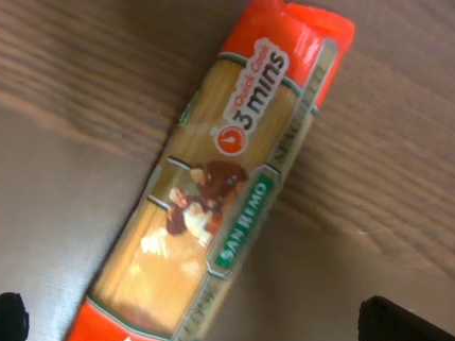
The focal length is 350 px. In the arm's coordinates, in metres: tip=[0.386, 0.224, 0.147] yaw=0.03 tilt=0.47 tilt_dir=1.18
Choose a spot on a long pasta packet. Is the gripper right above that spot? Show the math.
Long pasta packet: at (155, 295)
Spot straight below the gripper: (150, 238)
Offset right in the picture ≈ 0.004 m
Offset up in the picture ≈ -0.037 m
Picture right, in the arm's axes = (cos(yaw), sin(yaw)) = (cos(0.03), sin(0.03)) = (1.000, 0.030)
Picture up, in the arm's axes = (-sin(yaw), cos(yaw)) = (-0.030, 1.000)
Move = offset right × picture right + offset up × picture up = 0.004 × (1.000, 0.030) + (-0.037) × (-0.030, 1.000) = (0.005, -0.037) m
Target = tip + move = (0.386, 0.224) + (0.005, -0.037) = (0.391, 0.187) m
Length of the move = √(0.005² + (-0.037)²) = 0.037 m
Lined up (within 0.02 m)? 0.037 ≥ 0.02, so no
